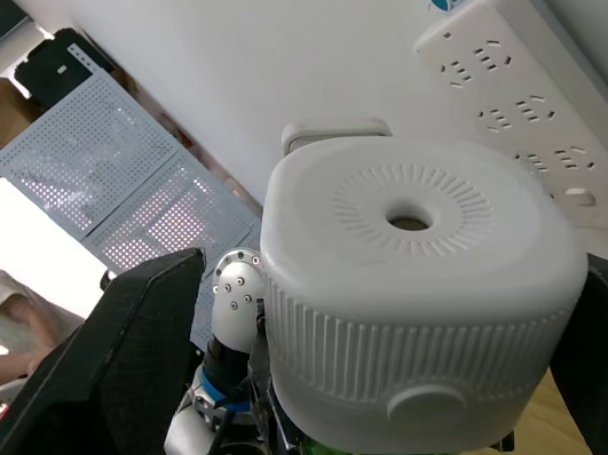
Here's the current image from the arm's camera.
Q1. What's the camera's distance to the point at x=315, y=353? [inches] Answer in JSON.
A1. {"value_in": 3}

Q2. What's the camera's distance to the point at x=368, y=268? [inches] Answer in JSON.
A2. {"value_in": 3}

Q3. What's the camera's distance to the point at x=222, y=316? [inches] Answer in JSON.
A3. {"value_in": 12}

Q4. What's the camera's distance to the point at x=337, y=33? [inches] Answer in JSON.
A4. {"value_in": 15}

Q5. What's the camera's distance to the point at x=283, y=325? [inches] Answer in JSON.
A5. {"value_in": 3}

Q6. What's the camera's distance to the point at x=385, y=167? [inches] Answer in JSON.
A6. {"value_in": 4}

